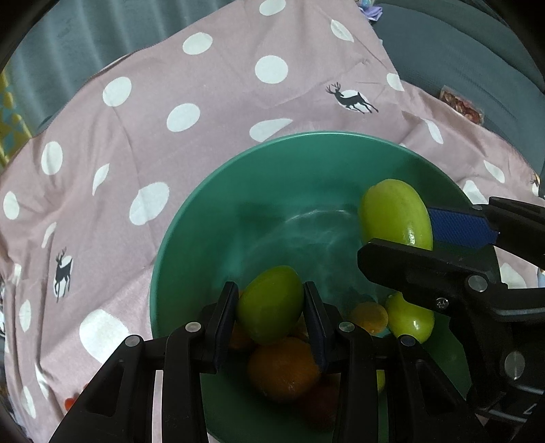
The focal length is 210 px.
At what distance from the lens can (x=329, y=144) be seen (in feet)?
0.47

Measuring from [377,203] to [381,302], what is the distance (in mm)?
100

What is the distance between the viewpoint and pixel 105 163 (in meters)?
0.30

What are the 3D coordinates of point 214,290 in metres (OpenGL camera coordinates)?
(-0.041, -0.042, -0.144)

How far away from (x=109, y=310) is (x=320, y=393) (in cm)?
18.4

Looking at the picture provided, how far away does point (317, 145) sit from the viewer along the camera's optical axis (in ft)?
0.48

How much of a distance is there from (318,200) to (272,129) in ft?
0.55

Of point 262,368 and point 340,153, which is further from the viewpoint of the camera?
point 340,153

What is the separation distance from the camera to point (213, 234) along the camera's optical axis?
14.5 centimetres

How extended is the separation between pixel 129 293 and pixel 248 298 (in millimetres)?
126

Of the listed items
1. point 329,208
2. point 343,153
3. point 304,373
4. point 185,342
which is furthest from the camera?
point 329,208

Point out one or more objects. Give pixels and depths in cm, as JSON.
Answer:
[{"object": "green fruit", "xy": [269, 303], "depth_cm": 9.5}, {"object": "orange", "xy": [283, 371], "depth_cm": 9.6}, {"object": "green bowl", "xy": [211, 211], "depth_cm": 13.7}]

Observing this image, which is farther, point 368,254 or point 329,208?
point 329,208

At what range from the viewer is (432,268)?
2.05 inches

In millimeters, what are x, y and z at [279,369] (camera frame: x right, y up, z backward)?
(5, -74, -97)

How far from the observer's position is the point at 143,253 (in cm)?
19.9

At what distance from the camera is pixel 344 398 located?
0.04 metres

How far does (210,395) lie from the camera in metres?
0.08
